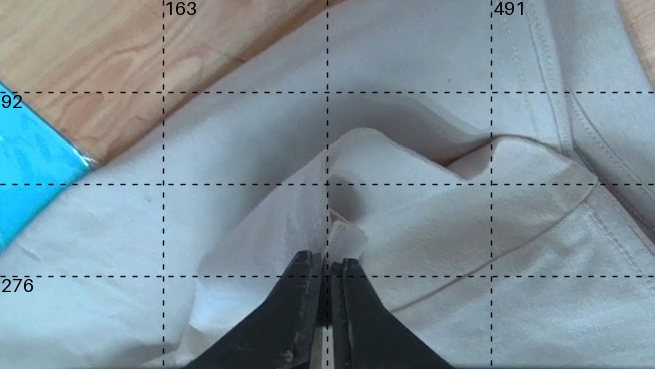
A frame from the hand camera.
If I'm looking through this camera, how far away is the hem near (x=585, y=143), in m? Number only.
0.202
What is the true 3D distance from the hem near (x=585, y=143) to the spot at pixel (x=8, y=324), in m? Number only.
0.316
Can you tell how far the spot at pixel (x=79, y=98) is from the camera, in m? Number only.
0.254
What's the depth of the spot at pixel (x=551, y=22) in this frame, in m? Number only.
0.179
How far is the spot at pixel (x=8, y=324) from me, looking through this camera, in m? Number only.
0.342
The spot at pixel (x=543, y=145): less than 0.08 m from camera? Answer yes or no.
no
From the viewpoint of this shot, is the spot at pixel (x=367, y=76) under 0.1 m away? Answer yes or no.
no
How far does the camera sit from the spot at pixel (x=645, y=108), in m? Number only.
0.192
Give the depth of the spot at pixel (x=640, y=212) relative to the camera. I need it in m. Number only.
0.212
